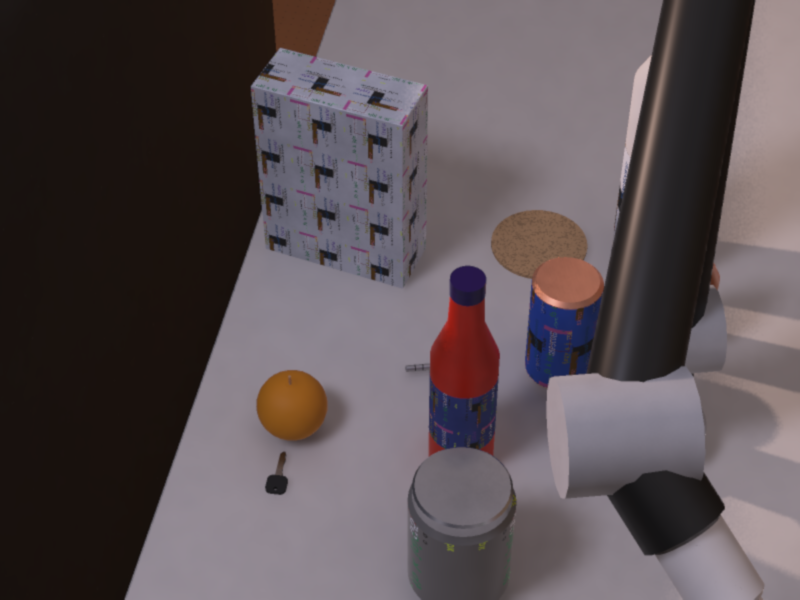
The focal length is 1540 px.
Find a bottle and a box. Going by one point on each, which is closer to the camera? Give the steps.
Bottle: at (464, 370), depth: about 129.5 cm
Box: at (342, 165), depth: about 147.6 cm
Compare the depths: 129.5 < 147.6
Closer to the camera: bottle
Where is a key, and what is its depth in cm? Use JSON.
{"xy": [277, 478], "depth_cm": 139.7}
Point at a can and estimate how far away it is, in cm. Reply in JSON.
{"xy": [562, 318], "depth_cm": 139.4}
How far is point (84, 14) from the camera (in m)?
1.75
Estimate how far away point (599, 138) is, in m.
1.73
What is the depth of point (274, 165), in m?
1.51
